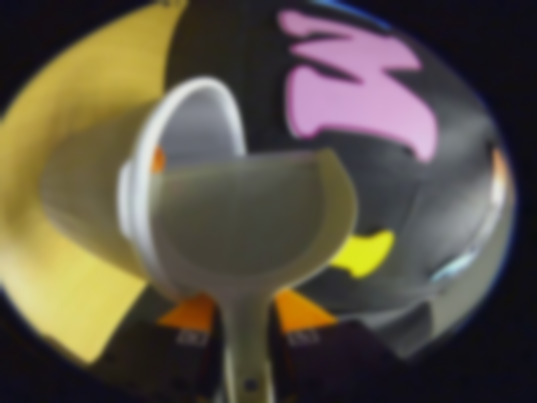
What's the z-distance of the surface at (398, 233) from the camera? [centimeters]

Roughly 32.1 cm.

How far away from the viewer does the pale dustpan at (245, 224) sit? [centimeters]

Roughly 16.6 cm.

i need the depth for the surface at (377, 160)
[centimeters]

Roughly 27.7 cm.

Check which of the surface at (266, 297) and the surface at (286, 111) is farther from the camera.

The surface at (286, 111).

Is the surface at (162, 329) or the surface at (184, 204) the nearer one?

The surface at (162, 329).

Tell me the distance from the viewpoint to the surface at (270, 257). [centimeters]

Roughly 15.4 cm.

